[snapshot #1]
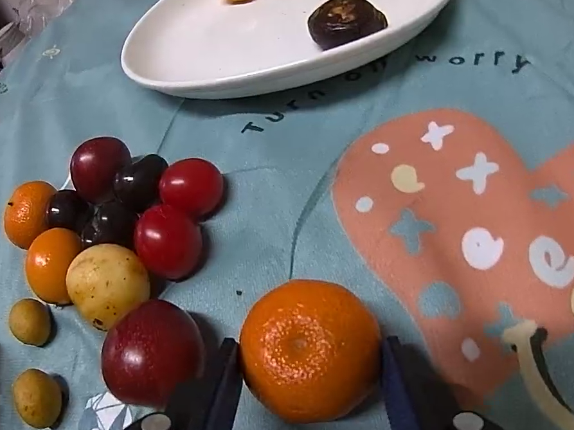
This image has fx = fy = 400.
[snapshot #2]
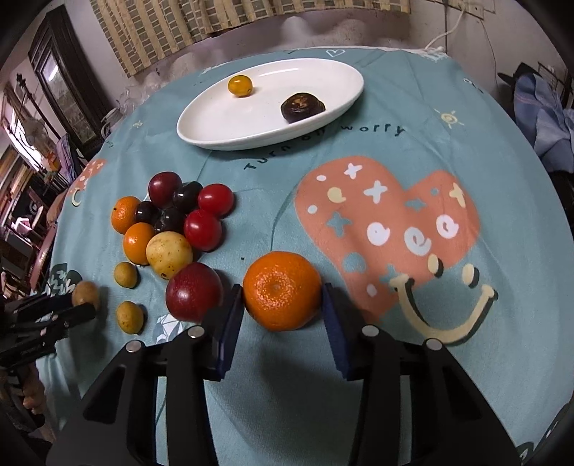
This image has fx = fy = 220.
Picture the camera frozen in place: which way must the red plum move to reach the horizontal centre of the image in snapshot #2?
Right

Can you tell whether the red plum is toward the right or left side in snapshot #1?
Left

